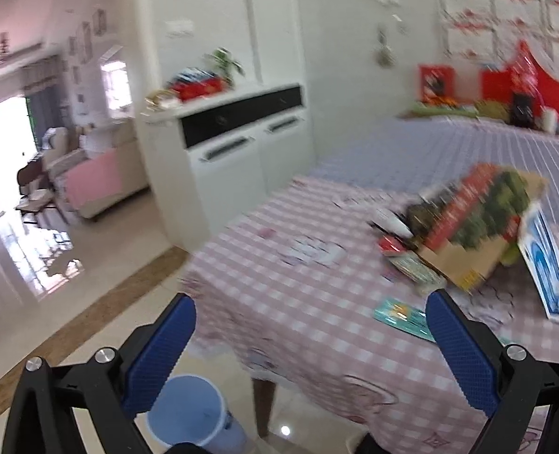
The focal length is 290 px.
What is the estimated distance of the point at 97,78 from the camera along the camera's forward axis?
2.847 m

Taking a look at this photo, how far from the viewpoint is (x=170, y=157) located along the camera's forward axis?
1.258 m

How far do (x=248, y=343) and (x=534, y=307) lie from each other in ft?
1.298

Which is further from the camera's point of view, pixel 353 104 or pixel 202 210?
pixel 353 104

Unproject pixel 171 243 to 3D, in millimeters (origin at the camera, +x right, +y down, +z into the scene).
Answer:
(-722, 114, 1863)

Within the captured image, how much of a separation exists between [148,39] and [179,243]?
1.190 meters

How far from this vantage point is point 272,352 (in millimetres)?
336

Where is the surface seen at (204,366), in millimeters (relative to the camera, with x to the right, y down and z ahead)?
(-306, 545, 1024)

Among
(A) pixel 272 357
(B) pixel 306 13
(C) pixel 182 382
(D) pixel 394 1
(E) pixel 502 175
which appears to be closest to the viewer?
(E) pixel 502 175

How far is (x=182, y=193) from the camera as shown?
134.8 cm

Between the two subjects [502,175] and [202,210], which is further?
[202,210]

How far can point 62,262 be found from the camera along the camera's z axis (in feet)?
6.248

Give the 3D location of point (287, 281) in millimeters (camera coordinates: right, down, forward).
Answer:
(8, 64, 340)

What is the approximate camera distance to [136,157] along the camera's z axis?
2602 mm

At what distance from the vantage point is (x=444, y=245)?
0.949 feet

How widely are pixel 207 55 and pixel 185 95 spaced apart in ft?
1.487

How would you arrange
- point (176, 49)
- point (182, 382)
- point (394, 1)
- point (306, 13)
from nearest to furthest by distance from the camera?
point (182, 382) → point (394, 1) → point (176, 49) → point (306, 13)

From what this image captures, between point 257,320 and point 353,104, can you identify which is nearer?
point 257,320

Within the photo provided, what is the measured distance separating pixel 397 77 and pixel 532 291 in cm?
139.4

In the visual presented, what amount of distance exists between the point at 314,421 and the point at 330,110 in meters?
1.587

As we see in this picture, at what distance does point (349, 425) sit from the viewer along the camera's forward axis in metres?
0.742

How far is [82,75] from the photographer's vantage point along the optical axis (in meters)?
3.122
